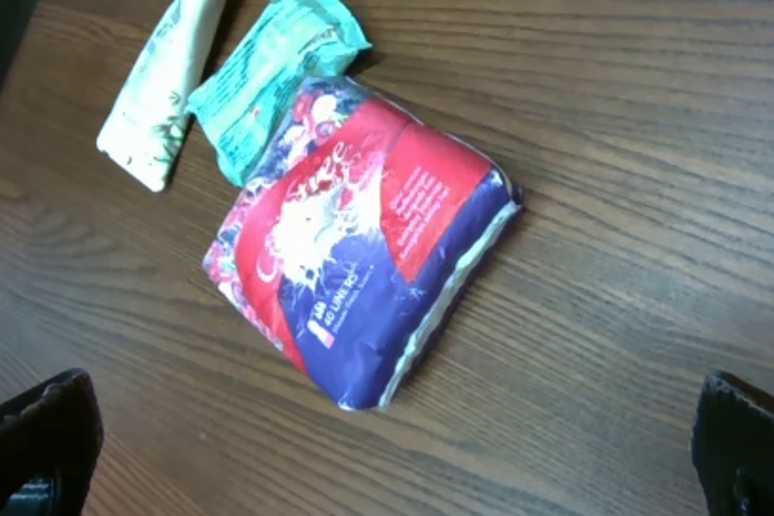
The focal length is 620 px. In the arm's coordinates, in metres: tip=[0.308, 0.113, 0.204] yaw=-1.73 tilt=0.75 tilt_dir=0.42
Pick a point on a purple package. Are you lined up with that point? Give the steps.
Purple package: pixel (374, 209)
Spot straight below the gripper: (608, 330)
Offset right in the picture: about -0.093 m
Offset up in the picture: about 0.055 m
Picture right, in the arm's axes = (cos(yaw), sin(yaw)) = (cos(-1.73), sin(-1.73)) = (-0.159, -0.987)
Picture up, in the arm's axes = (-sin(yaw), cos(yaw)) = (0.987, -0.159)
Move = offset right * picture right + offset up * picture up = -0.093 * (-0.159, -0.987) + 0.055 * (0.987, -0.159) = (0.069, 0.083) m
Goal = tip + move = (0.308, 0.113) + (0.069, 0.083) = (0.377, 0.196) m
Length of the move = sqrt(0.069^2 + 0.083^2) = 0.108 m
Lined up (within 0.02 m)? 0.108 >= 0.02, so no
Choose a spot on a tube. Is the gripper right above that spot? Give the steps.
Tube: pixel (143, 131)
Spot straight below the gripper: (608, 330)
Offset right in the picture: about -0.301 m
Offset up in the picture: about 0.126 m
Picture right, in the arm's axes = (cos(yaw), sin(yaw)) = (cos(-1.73), sin(-1.73)) = (-0.159, -0.987)
Picture up, in the arm's axes = (-sin(yaw), cos(yaw)) = (0.987, -0.159)
Move = offset right * picture right + offset up * picture up = -0.301 * (-0.159, -0.987) + 0.126 * (0.987, -0.159) = (0.172, 0.277) m
Goal = tip + move = (0.308, 0.113) + (0.172, 0.277) = (0.480, 0.390) m
Length of the move = sqrt(0.172^2 + 0.277^2) = 0.326 m
Lined up (within 0.02 m)? 0.326 >= 0.02, so no
